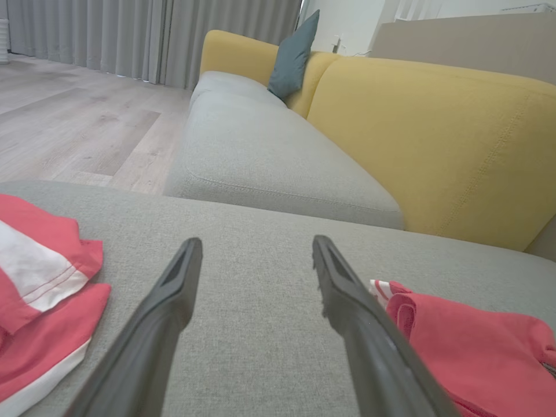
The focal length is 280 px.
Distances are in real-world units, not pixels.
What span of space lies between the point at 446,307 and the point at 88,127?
6.029ft

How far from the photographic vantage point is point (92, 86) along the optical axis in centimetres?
235.1

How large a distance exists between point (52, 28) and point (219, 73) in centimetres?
212.2

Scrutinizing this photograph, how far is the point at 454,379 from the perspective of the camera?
20.1cm

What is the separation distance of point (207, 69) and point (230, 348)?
281.3 cm

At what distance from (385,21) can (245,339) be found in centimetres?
194.2

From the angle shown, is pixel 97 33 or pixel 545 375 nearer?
pixel 545 375

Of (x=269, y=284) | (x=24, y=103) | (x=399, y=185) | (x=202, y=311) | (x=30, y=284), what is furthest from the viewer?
(x=24, y=103)

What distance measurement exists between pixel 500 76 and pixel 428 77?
0.603ft

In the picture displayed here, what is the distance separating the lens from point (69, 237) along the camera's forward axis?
8.33 inches

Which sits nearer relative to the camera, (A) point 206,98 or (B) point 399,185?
(B) point 399,185

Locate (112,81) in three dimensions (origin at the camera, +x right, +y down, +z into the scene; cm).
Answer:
(-164.6, -126.8, 272.8)

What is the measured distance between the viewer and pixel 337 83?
51.71 inches

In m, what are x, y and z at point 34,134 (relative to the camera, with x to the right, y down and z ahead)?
(-1.157, -0.355, 1.249)

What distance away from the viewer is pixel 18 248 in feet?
0.570

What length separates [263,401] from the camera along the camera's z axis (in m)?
0.174

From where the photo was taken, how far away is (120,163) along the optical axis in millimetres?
1238

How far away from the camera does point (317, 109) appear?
58.48 inches

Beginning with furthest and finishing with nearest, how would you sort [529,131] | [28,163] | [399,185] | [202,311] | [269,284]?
[28,163] → [399,185] → [529,131] → [269,284] → [202,311]

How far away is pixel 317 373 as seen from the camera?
0.660 feet

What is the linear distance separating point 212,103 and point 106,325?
3.513 feet

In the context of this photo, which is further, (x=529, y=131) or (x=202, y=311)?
(x=529, y=131)

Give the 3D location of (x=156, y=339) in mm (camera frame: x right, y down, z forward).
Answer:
(-29, 32, 65)
